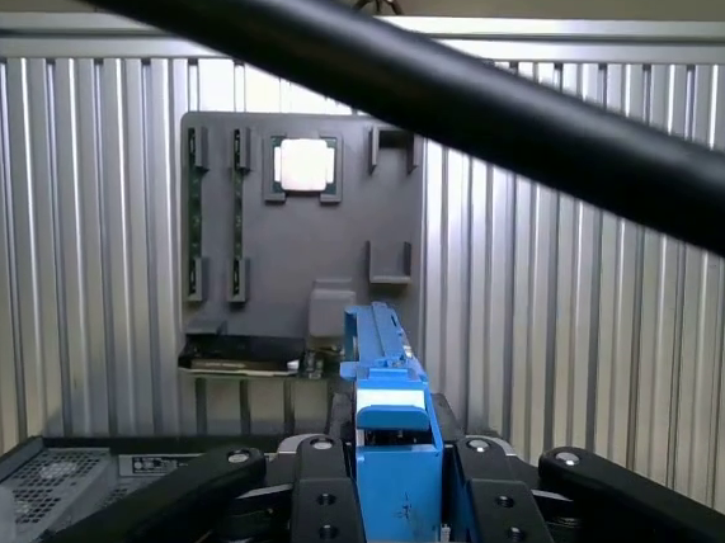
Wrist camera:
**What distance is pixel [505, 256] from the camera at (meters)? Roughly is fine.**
Close to 0.45 m.

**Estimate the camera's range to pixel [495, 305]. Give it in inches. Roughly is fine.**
That's 18 in.

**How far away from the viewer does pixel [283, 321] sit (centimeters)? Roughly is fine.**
Looks like 43 cm.

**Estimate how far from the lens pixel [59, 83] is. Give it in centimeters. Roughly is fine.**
Maybe 41 cm.

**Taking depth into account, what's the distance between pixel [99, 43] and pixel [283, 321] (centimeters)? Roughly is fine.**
Around 28 cm.

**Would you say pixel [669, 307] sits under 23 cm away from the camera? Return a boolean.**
false

